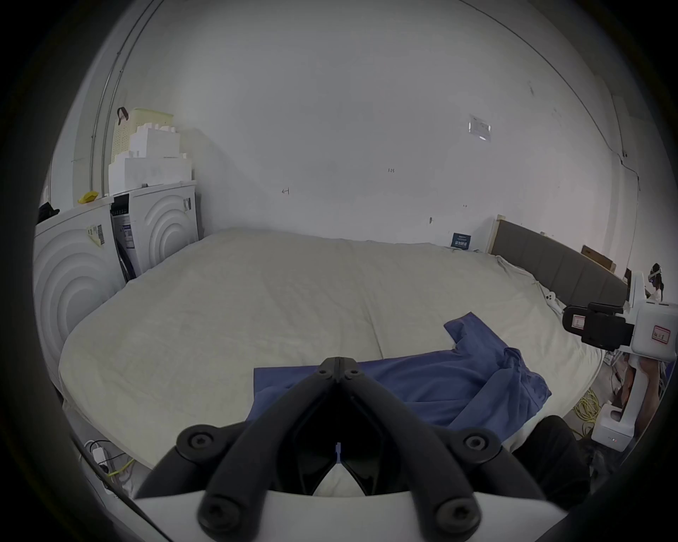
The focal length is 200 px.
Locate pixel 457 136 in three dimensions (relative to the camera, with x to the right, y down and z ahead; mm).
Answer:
(827, -953, 1038)

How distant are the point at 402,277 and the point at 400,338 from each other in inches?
13.73

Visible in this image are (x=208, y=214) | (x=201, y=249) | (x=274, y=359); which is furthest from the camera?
(x=208, y=214)

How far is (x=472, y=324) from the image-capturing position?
503mm

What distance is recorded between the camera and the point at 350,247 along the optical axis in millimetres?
1045

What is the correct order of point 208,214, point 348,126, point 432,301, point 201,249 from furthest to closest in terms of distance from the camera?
point 208,214, point 348,126, point 201,249, point 432,301

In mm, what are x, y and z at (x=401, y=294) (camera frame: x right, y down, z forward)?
(206, 77, 639)

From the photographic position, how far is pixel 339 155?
43.10 inches

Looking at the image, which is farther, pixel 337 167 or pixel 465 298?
pixel 337 167

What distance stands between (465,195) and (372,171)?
28.41 inches

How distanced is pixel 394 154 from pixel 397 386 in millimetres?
1260

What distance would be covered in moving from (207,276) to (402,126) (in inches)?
53.07

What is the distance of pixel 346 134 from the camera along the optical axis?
3.419ft

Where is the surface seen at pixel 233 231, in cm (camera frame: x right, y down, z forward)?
(-64.8, -24.8, 110.8)

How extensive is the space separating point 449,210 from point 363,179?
2.168 ft

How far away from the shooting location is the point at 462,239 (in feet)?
4.435

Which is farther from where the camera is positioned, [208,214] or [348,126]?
[208,214]

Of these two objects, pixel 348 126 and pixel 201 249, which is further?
pixel 348 126

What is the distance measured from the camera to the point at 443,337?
46.1 cm

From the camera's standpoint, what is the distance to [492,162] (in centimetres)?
109.9

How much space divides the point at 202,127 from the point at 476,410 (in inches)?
72.28

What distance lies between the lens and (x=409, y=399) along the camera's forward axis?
298 millimetres

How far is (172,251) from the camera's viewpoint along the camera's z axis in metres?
0.854
